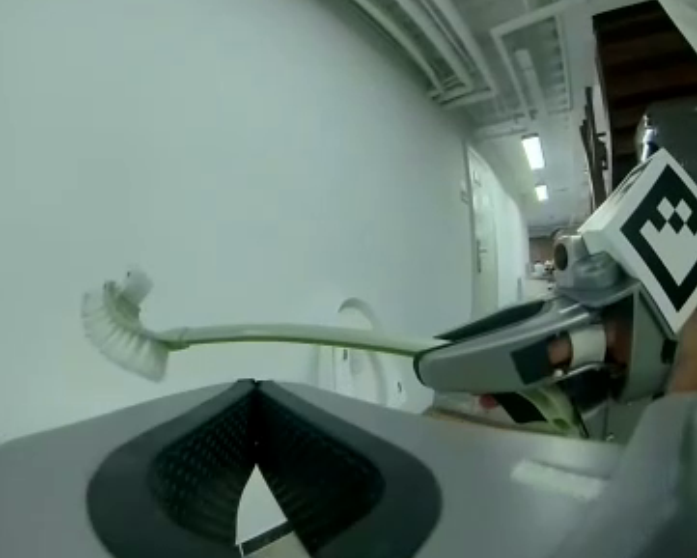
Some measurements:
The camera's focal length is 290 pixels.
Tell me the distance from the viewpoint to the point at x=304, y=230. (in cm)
99.0

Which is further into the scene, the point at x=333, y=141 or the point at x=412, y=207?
point at x=412, y=207

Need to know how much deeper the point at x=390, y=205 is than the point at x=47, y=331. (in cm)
112.0

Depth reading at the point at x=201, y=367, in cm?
69.2

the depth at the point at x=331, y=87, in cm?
113.9

